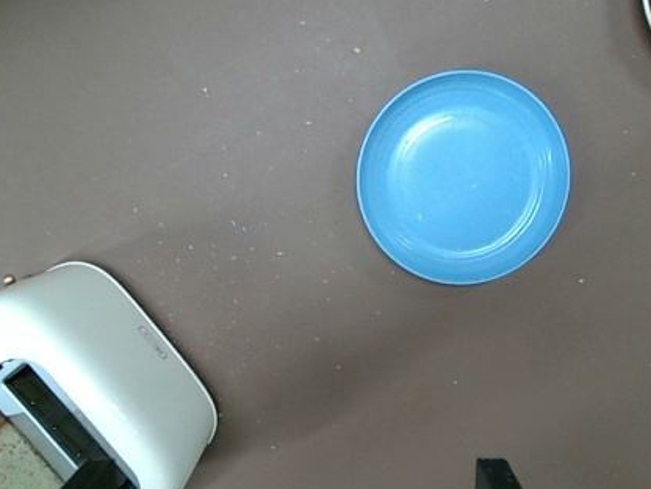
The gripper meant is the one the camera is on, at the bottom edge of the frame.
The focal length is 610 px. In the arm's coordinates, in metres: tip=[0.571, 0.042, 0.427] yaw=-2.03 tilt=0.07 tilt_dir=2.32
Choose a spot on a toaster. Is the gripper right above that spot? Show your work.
Toaster: pixel (58, 353)
Where the gripper would land: (336, 239)
Offset right in the image: about -0.205 m
Offset up in the image: about -0.058 m
Image right, in the arm's axes = (cos(yaw), sin(yaw)) = (cos(-2.03), sin(-2.03)) = (-0.443, -0.896)
Image up, in the arm's axes = (-sin(yaw), cos(yaw)) = (0.896, -0.443)
Move = offset right * image right + offset up * image up = -0.205 * (-0.443, -0.896) + (-0.058) * (0.896, -0.443) = (0.039, 0.209) m
Target = tip + move = (0.571, 0.042) + (0.039, 0.209) = (0.610, 0.251) m
Distance to move = sqrt(0.039^2 + 0.209^2) = 0.213 m
Lined up (within 0.02 m)? 0.213 >= 0.02, so no
